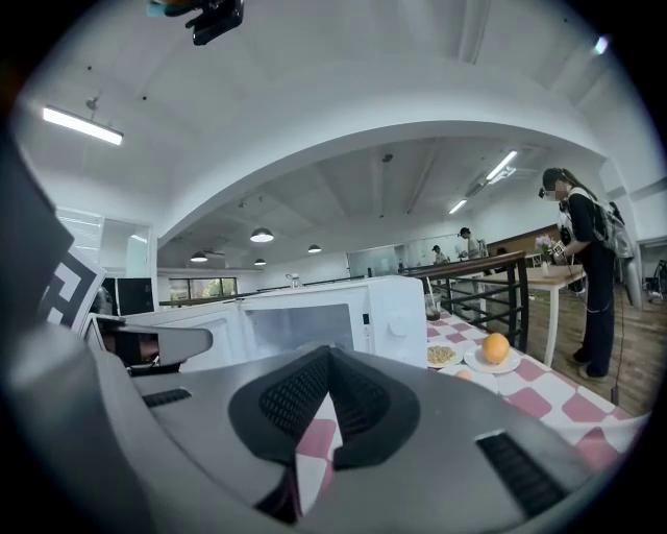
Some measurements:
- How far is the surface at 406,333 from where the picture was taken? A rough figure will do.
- 243 mm
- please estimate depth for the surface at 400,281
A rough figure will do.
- 250 mm
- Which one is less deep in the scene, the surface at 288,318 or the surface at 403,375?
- The surface at 403,375
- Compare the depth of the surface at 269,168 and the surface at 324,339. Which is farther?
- The surface at 269,168
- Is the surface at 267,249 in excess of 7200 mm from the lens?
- No
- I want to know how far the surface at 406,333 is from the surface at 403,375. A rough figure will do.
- 215 mm
